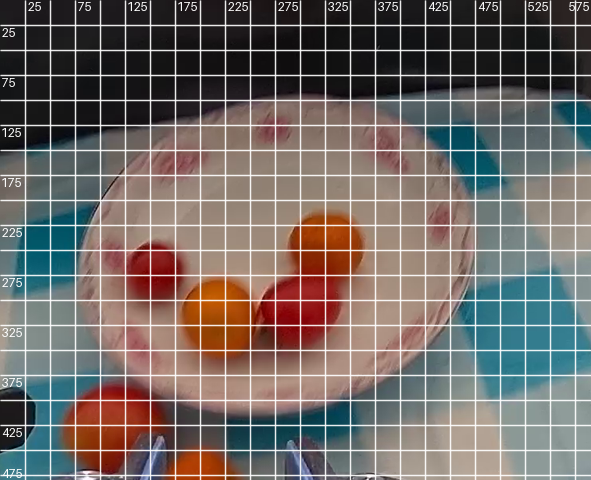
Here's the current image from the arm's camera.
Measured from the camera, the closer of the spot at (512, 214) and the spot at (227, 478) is the spot at (227, 478).
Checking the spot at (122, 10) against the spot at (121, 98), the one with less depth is the spot at (122, 10).
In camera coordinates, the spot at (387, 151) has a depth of 300 millimetres.
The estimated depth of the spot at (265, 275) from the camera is 280 millimetres.
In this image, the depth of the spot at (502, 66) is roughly 340 millimetres.
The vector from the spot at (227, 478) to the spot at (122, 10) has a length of 246 millimetres.
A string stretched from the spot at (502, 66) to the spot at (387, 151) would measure 110 millimetres.
